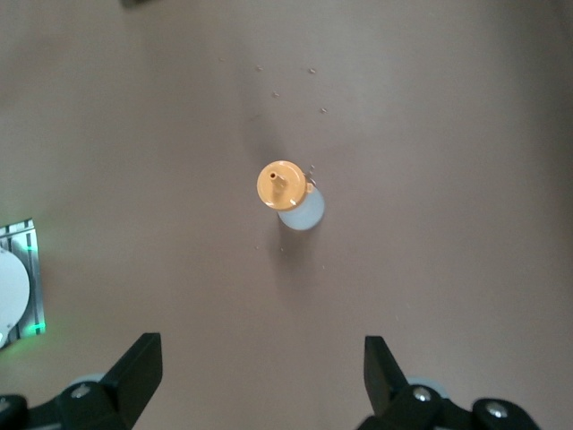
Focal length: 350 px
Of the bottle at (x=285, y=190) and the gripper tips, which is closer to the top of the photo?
The bottle at (x=285, y=190).

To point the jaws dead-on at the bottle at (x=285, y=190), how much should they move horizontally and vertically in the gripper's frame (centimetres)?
Right by 0.9 cm, then up by 6.3 cm.

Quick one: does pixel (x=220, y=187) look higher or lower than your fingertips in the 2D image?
Higher.

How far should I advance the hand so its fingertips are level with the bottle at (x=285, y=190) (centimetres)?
Approx. 21.0 cm.

